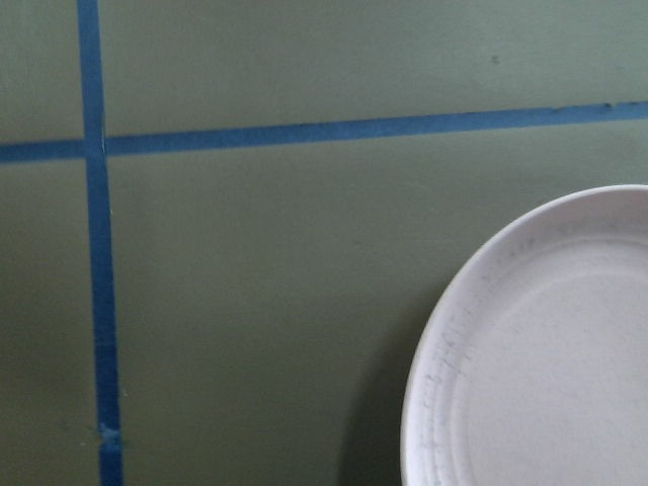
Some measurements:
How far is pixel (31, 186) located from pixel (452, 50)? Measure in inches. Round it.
9
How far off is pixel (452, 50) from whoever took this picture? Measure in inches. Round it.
10
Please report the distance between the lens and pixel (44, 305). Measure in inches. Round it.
9
